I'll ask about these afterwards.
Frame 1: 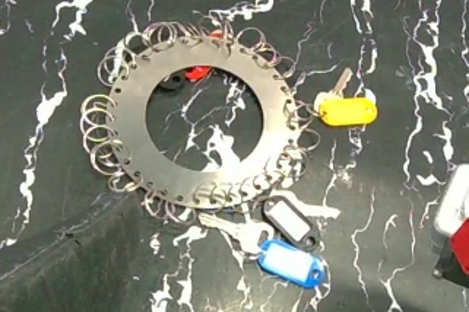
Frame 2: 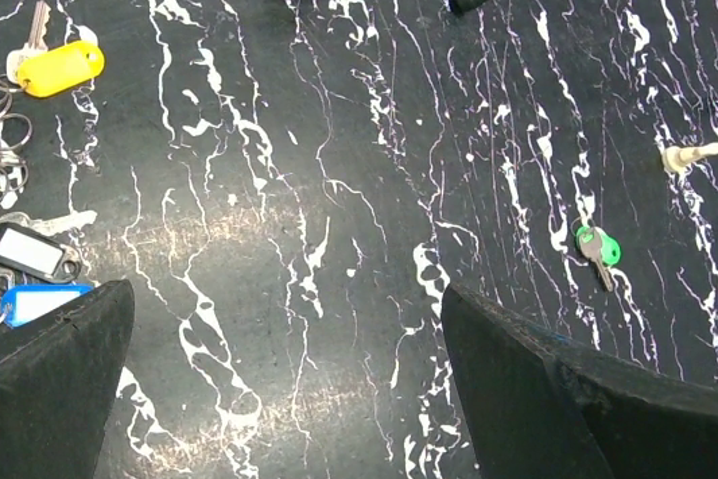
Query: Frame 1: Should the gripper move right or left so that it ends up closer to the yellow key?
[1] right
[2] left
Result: 1
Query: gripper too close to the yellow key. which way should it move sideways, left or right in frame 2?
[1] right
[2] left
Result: 1
